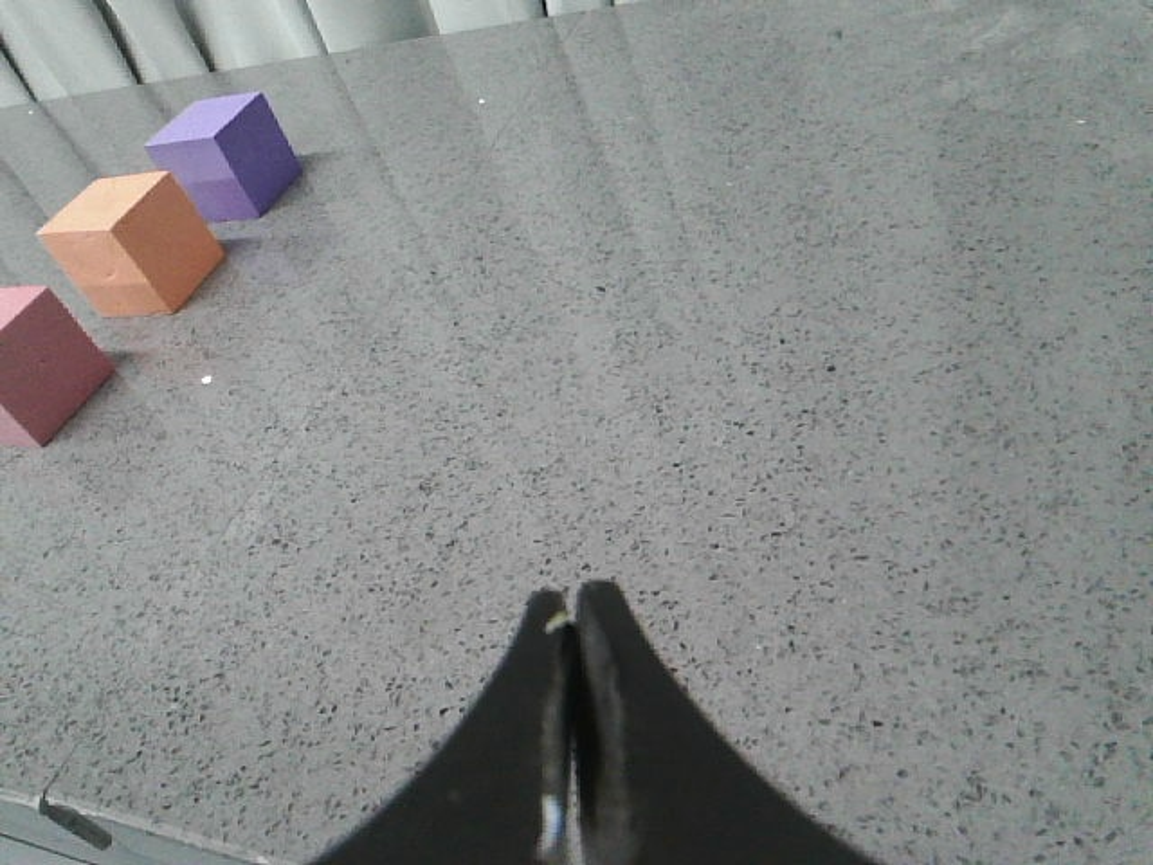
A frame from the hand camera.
Input: Edge to edge, how wide is the orange cube located at (134,244)? Roughly is fine. Write numbers in words.
Output: Eight centimetres
Input: Find the depth of the orange cube located at (134,244). Roughly is fine. Write numbers in words.
Output: Fifty centimetres
